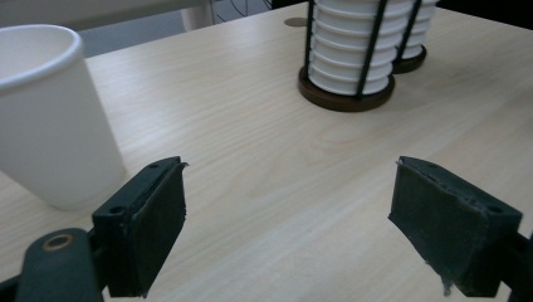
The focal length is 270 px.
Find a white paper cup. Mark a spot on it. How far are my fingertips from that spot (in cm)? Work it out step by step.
Where the fingertips would meet: at (291, 166), depth ≈ 11.2 cm
White paper cup: at (59, 155), depth ≈ 16.4 cm
Ahead = object depth - fingertip depth = 16.4 - 11.2 = 5.2 cm
Right of the fingertips ≈ -13.6 cm
Down from the fingertips ≈ -0.4 cm
Straight-line distance = √(ahead² + right² + down²) = √(5.2² + (-13.6)² + (-0.4)²) = 14.6 cm
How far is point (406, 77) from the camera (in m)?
0.325
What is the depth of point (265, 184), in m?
0.211
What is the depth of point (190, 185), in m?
0.212
